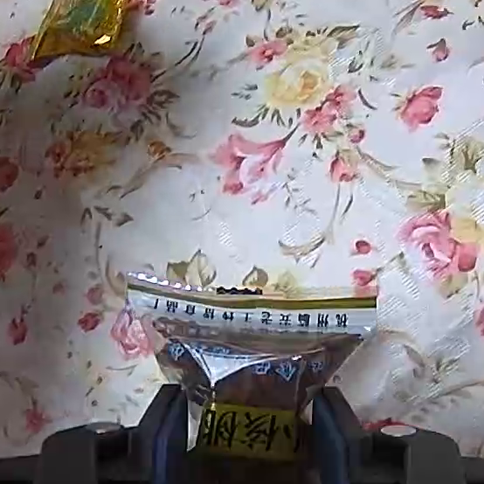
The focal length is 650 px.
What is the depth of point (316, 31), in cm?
23.6
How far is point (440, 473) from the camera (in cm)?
8.1
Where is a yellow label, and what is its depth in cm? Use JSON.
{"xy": [254, 432], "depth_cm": 12.6}
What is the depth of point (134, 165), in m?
0.241
